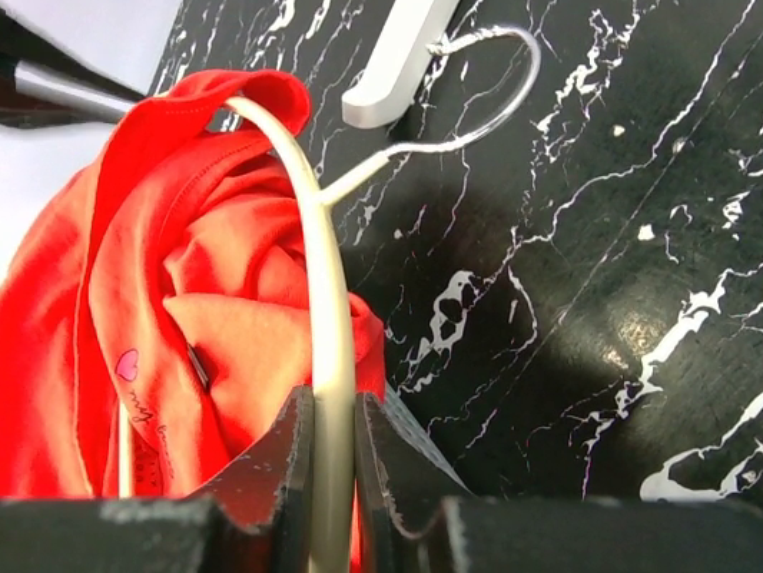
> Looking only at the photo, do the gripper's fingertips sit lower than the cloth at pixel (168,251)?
yes
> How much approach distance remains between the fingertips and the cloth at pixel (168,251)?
~9 cm
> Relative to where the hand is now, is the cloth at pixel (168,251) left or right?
left
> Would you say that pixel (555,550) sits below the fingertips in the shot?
yes
